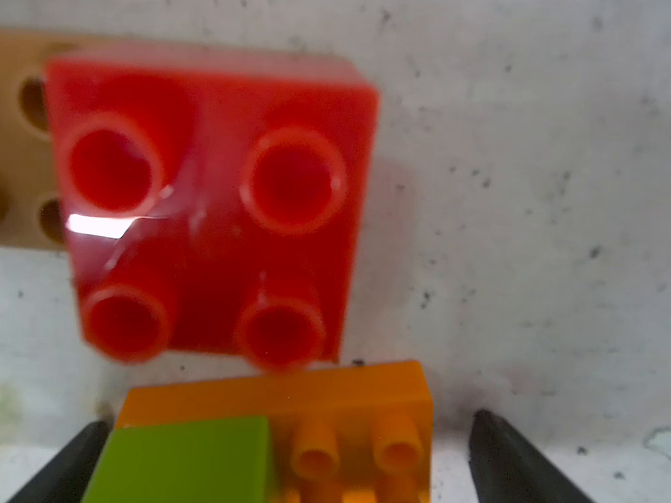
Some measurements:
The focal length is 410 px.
Would moving the gripper leftward in the image take it from the green brick near column 178, row 473 toward the orange brick near column 342, row 393?
1) no
2) yes
Answer: 1)
To crop away whatever lies beyond the orange brick near column 342, row 393, on the side opposite the green brick near column 178, row 473, which edge of the image would you trim, left or right?
1) right
2) left
Answer: 1)
